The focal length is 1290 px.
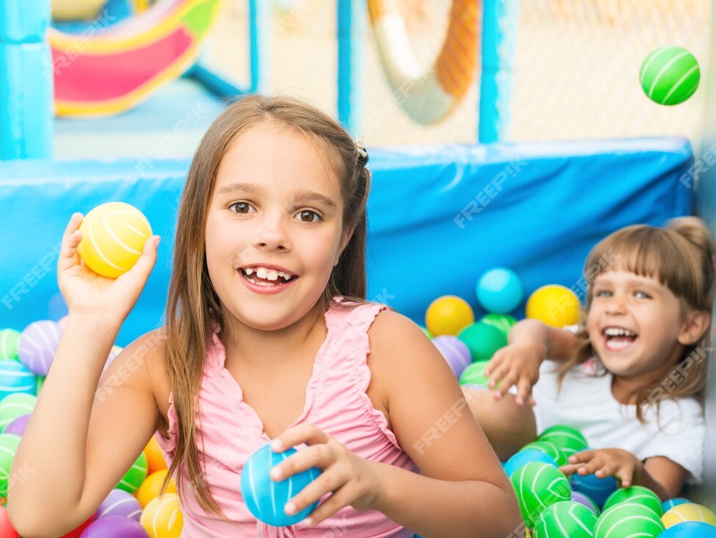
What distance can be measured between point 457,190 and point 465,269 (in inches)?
6.8

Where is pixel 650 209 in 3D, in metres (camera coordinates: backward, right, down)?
(-2.64, 0.59, -0.12)

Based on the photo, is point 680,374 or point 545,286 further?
point 545,286

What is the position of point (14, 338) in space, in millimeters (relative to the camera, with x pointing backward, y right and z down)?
(-2231, -603, 122)

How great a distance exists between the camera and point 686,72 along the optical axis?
6.60 feet

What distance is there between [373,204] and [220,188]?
102 centimetres

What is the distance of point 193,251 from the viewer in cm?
146

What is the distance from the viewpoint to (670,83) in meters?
2.00

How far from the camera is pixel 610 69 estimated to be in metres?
6.06

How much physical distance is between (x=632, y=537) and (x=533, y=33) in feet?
19.6

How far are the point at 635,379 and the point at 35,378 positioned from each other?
99 cm

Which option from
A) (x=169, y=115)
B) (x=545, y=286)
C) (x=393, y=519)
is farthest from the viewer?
(x=169, y=115)

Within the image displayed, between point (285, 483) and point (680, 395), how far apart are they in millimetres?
1092

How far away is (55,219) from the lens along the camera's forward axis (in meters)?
2.26

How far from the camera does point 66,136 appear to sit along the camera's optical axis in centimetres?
537

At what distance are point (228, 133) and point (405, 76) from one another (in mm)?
3237

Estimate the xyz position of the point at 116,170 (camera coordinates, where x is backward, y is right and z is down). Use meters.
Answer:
(-2.28, -0.43, -0.18)

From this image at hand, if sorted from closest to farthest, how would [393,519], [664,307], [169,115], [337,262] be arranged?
[393,519], [337,262], [664,307], [169,115]

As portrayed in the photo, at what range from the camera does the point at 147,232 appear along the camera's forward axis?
155 cm

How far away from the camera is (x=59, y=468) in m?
1.39

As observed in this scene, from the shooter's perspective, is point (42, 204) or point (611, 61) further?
point (611, 61)

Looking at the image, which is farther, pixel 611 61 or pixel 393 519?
pixel 611 61

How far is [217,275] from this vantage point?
1401 millimetres
